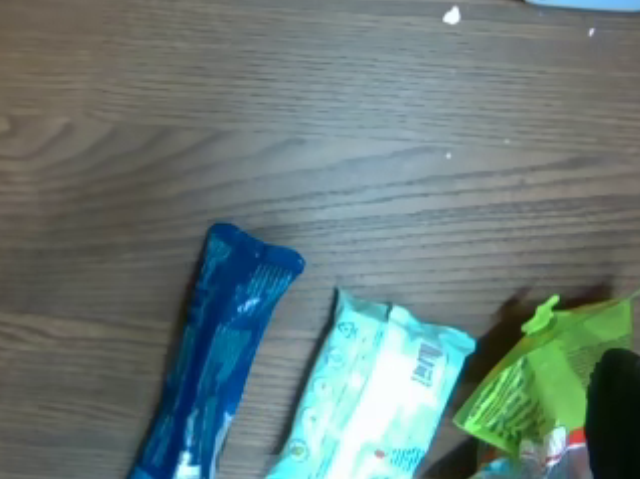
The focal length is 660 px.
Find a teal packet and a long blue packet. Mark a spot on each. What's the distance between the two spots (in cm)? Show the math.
Teal packet: pixel (389, 361), depth ≈ 37.3 cm
Long blue packet: pixel (252, 270), depth ≈ 37.7 cm
Offset in the image plane ≈ 9.3 cm
Depth offset = 37.7 - 37.3 = 0.4 cm
Distance = √(offset in the image plane² + depth offset²) = √(9.3² + 0.4²) = 9.3 cm
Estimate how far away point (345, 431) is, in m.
0.37
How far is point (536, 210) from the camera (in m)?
0.41
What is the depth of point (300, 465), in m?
0.38
